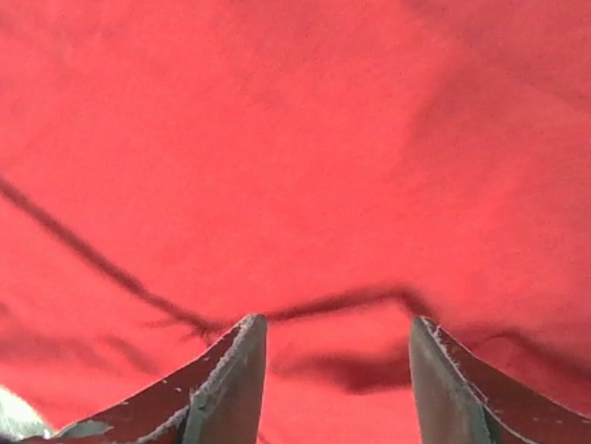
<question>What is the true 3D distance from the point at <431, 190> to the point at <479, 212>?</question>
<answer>2.2 centimeters</answer>
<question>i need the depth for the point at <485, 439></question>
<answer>7.0 centimeters</answer>
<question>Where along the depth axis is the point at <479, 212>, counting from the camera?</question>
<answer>21.5 centimeters</answer>
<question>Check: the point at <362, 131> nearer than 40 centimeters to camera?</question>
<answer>yes</answer>
